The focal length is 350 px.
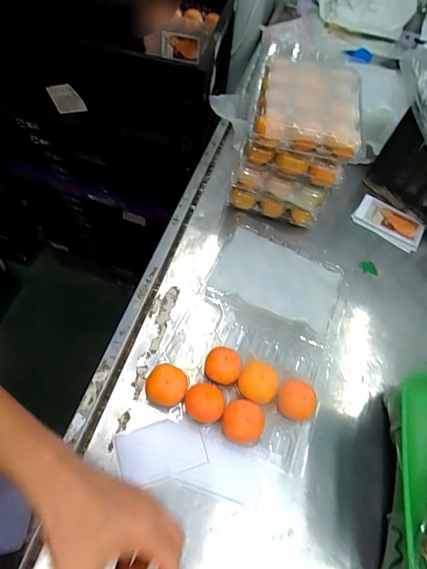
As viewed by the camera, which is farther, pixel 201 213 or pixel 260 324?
pixel 201 213

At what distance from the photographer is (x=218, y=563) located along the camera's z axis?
38.3 centimetres

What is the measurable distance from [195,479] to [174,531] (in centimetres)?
13.4

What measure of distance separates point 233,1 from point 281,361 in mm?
881

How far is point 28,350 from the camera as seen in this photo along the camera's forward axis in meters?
1.41

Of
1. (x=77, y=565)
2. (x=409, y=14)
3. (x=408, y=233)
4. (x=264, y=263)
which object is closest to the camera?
(x=77, y=565)

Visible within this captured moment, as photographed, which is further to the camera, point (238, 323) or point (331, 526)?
point (238, 323)

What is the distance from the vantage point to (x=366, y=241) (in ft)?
2.42

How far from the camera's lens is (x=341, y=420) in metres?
0.46

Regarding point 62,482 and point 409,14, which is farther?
point 409,14

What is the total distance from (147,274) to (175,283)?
4.8 cm

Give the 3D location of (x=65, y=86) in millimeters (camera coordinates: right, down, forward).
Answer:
(-317, -422, 737)

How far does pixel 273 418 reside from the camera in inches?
17.48

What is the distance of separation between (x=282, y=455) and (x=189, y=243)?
1.139 feet

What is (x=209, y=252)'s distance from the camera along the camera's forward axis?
22.87 inches

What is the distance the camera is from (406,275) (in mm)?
733

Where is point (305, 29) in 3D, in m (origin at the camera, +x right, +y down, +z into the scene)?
(0.253, -0.701, 0.950)

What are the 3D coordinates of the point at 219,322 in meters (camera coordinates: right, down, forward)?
(0.010, 0.056, 0.516)

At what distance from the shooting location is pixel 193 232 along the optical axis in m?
0.60

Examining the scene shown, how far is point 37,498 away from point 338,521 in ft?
1.13

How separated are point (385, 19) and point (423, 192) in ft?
2.02

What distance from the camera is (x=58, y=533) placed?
0.23 meters

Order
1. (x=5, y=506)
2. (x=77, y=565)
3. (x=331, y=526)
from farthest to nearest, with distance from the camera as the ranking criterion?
(x=331, y=526), (x=5, y=506), (x=77, y=565)
